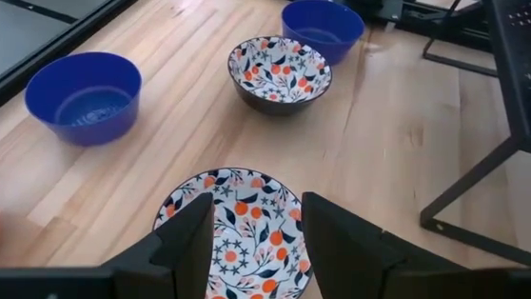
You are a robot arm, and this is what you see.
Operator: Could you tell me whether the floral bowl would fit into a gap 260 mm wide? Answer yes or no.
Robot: yes
